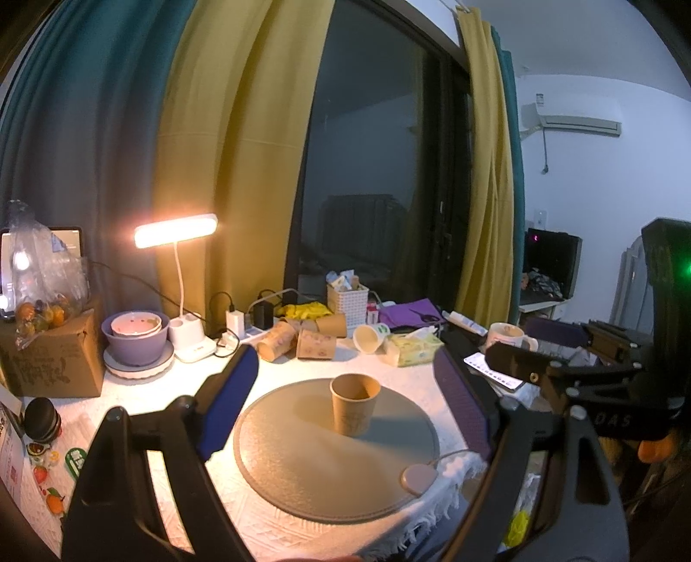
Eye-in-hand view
In 'from the camera, the desk lamp is on the ___ of the white paper cup at x=368, y=336', which option is incorrect, right or left?
=> right
Which would a lidar pulse from the camera bounce back from later: the brown paper cup at x=353, y=391 or the white paper cup at x=368, y=336?
=> the white paper cup
Pushing the brown paper cup at x=353, y=391 in a straight line until it touches the desk lamp: which way does the brown paper cup at x=353, y=391 travel in the camera's view, right or left?
=> left
